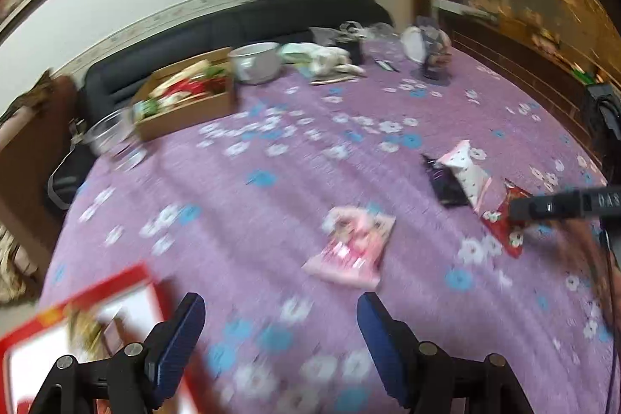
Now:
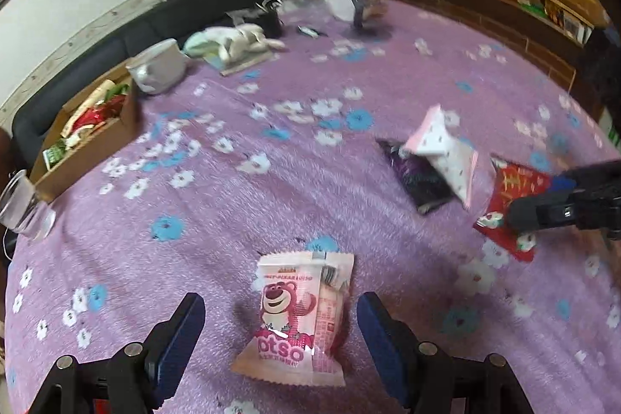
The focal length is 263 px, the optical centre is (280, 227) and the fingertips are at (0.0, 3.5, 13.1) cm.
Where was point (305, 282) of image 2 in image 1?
[363, 222]
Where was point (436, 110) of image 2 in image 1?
[465, 142]
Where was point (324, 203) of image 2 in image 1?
[379, 185]
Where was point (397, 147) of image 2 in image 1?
[434, 161]
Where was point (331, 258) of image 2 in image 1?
[380, 215]
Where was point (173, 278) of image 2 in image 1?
[263, 210]
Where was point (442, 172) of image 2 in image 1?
[461, 182]
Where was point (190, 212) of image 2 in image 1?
[281, 172]
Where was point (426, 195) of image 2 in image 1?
[447, 195]
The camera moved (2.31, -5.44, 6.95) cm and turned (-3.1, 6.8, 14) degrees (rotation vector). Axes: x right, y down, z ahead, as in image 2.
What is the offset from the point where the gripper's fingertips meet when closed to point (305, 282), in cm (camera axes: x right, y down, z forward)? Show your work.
Match in image 1: (363, 222)
Lens distortion: small
With the camera's turn undone = (363, 222) rotated by (3.1, -6.8, -14) degrees = (325, 192)
Shift in y = 192 - 282 = -90 px
Pixels from centre = 192 - 227 = -35 px
Depth = (focal length * move down - pixels from centre * move ahead) / shift = (263 * (-5.44) - (-35) * 6.95) / (-90) = (-1430.72 - (-243.25)) / (-90) = -1187.47 / (-90) = 13.2 cm
Right of the camera = (x - centre x) * depth / focal length = (305 - 280) * 13.2 / 263 = 1.3 cm
Down from the camera = (y - centre y) * depth / focal length = (282 - 227) * 13.2 / 263 = 2.8 cm
Offset = (right, down, depth) - fingertips = (1.3, 2.8, 13.2) - (0.0, 3.5, 13.1) = (1.3, -0.7, 0.1) cm
Would closing now pinch that exact spot? yes
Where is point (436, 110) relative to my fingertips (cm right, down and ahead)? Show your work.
Match in image 1: (465, 142)
Lens distortion: too large to triangulate
Depth by eye ≈ 14.5 cm
Right of the camera ≈ 10.8 cm
Down from the camera ≈ -8.1 cm
Offset = (right, down, depth) - fingertips = (10.8, -8.1, 14.5) - (0.0, 3.5, 13.1) = (10.8, -11.6, 1.4) cm
Would closing now pinch that exact spot? no
